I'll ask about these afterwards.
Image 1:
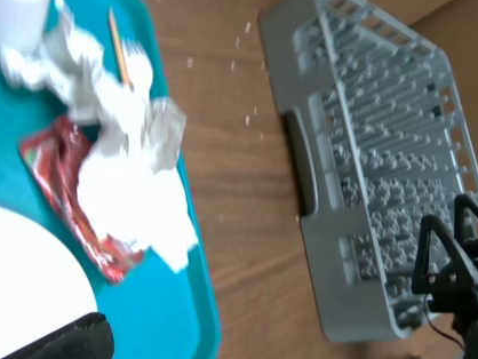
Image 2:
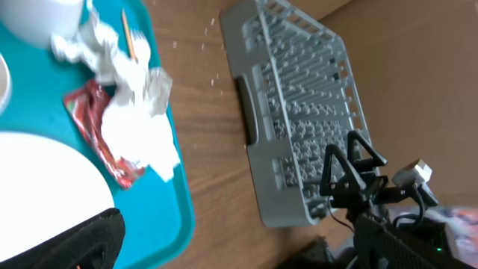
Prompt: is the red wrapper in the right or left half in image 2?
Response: Left.

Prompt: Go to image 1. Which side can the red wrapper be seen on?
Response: Left.

